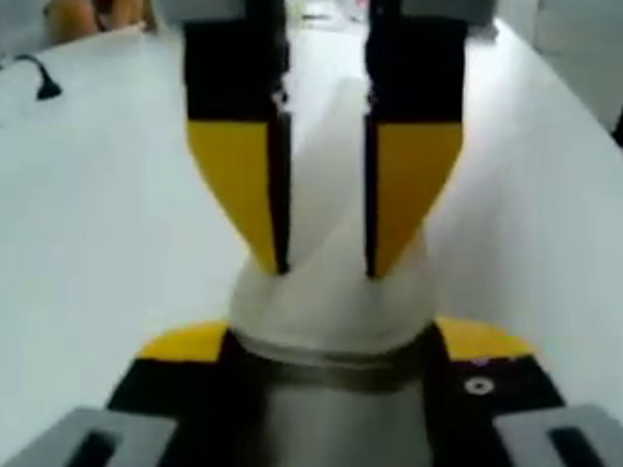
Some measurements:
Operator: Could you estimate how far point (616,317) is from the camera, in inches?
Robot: It's 4.6 inches away.
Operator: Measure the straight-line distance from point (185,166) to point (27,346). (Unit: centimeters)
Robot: My estimate is 15.1 centimeters.
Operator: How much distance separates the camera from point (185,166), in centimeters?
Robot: Roughly 23.8 centimeters.
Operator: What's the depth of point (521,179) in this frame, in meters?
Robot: 0.208 meters.
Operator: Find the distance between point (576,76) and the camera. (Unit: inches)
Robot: Around 72.9 inches.
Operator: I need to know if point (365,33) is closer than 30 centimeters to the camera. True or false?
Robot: false
